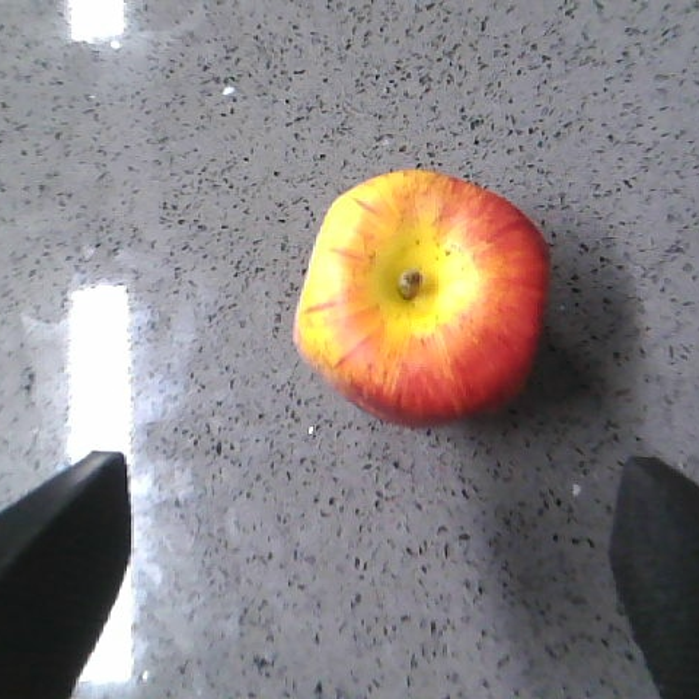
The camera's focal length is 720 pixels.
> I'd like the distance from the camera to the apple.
about 18 cm
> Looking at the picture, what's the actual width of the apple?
about 6 cm
